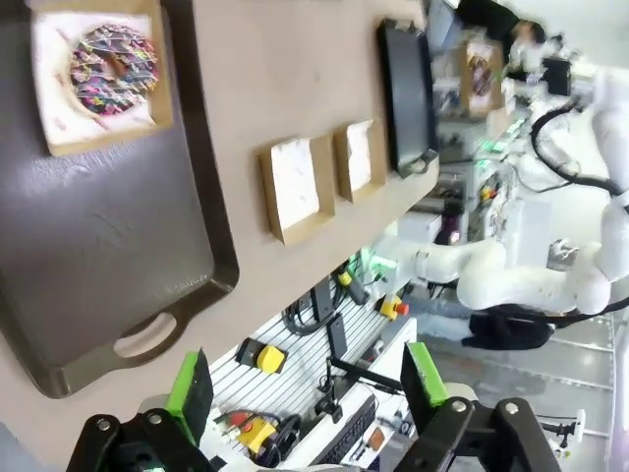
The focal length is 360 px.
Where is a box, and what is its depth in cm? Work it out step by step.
Position in the image: (296, 166)
Opposite edges: (293, 139), (307, 236)
Apparent size = sqrt((307 - 293)^2 + (236 - 139)^2) = 98 px
True size ≈ 15.2 cm
Depth = focal length * true size / apparent size = 360 * 15.2 / 98 = 55.8 cm
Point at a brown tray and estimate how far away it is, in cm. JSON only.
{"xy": [116, 235], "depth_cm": 33.2}
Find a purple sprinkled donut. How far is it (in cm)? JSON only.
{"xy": [114, 59], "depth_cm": 25.6}
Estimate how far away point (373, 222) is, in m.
0.769
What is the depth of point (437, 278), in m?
0.999
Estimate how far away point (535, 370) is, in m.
2.964
